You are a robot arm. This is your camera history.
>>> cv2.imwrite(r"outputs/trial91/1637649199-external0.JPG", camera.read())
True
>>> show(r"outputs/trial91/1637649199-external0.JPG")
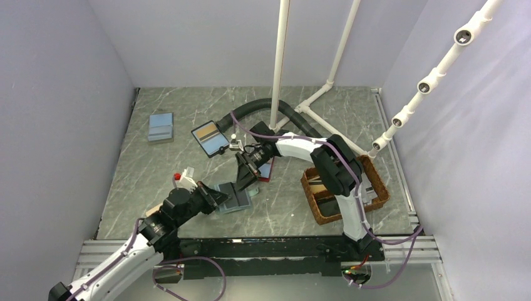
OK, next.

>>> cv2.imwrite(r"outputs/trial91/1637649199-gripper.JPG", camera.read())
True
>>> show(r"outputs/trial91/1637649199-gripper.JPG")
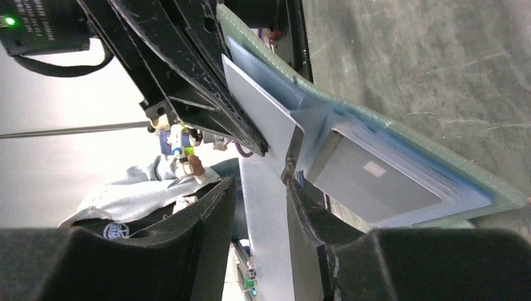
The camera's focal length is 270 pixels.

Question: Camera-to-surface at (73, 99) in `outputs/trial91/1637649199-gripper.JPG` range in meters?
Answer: Roughly 2.47m.

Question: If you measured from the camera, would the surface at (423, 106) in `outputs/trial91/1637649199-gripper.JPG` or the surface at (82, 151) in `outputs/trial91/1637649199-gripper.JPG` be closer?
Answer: Pretty sure it's the surface at (423, 106) in `outputs/trial91/1637649199-gripper.JPG`.

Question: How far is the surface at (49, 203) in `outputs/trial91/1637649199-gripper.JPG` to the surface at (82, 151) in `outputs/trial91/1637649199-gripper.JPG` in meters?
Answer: It comes to 0.50m.

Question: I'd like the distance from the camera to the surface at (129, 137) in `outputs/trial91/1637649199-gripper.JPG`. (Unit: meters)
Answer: I'd say 2.53m.

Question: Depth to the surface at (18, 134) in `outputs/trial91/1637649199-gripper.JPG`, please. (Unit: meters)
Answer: The surface at (18, 134) in `outputs/trial91/1637649199-gripper.JPG` sits about 2.35m away.

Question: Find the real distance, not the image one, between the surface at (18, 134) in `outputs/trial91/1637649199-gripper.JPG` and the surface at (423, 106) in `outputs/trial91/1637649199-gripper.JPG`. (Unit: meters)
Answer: Around 3.17m.

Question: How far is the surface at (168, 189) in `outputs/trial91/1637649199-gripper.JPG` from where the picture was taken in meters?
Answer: Its depth is about 1.10m.

